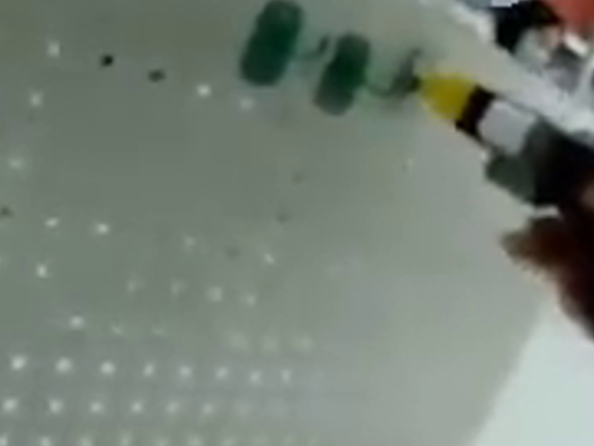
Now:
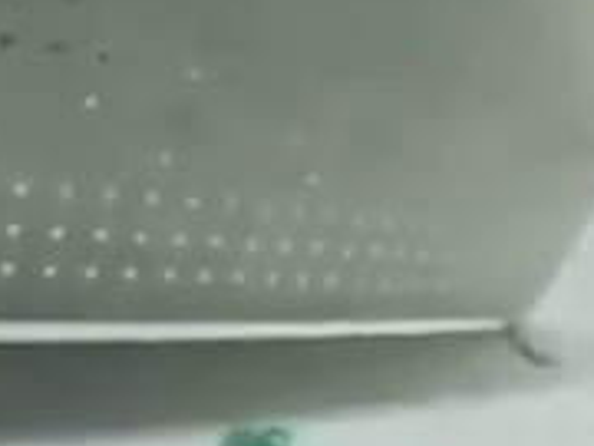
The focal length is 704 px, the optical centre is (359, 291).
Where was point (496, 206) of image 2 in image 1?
[417, 376]
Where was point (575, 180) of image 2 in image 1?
[495, 324]
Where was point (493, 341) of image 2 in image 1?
out of view
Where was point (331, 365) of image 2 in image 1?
out of view
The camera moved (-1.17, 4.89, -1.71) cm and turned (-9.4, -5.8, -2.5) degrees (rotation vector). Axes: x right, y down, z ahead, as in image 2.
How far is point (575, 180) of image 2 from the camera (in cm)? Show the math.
Match in image 1: (495, 324)
Lens distortion: too large to triangulate
Estimated depth ≈ 60.0 cm
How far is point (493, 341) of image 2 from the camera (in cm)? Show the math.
Match in image 1: out of view, so can't triangulate
Estimated depth ≈ 65.3 cm
